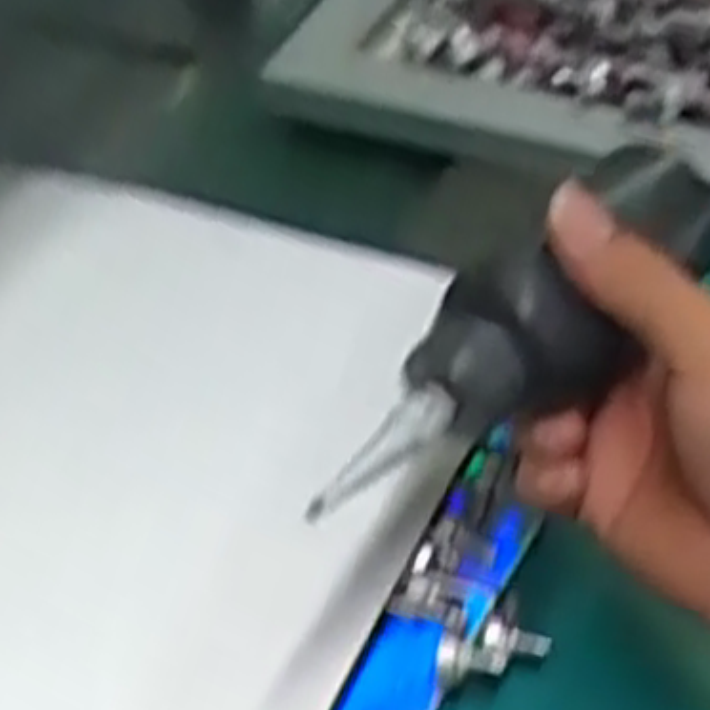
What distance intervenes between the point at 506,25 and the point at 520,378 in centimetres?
30.7

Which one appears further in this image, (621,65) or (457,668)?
(621,65)

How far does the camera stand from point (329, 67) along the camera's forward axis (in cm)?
62.8

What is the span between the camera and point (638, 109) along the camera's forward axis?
59.5 centimetres

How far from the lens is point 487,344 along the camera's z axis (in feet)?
1.237

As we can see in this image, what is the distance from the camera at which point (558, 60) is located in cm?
62.8

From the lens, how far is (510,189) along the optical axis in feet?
2.051

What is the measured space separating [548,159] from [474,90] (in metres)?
0.044

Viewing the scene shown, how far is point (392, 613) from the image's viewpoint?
1.407 feet

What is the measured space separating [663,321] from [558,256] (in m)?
0.031

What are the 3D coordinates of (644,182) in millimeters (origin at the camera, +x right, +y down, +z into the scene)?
(79, -47, 408)

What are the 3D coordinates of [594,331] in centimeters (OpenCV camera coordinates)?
(6.2, -0.6, 38.2)

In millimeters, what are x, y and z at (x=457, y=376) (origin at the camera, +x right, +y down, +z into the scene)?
(26, 6, 376)

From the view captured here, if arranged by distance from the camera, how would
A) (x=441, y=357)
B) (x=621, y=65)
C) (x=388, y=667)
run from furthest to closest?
(x=621, y=65)
(x=388, y=667)
(x=441, y=357)

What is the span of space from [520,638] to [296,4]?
2.385 feet

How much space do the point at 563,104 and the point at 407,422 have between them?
278 mm

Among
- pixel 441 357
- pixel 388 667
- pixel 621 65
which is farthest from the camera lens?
pixel 621 65

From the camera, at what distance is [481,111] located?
2.033ft

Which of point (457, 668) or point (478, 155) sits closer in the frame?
point (457, 668)

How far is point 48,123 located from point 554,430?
0.460m

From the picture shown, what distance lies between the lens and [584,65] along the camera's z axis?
608 millimetres

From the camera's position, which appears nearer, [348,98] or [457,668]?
[457,668]

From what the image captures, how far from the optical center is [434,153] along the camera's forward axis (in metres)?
0.624
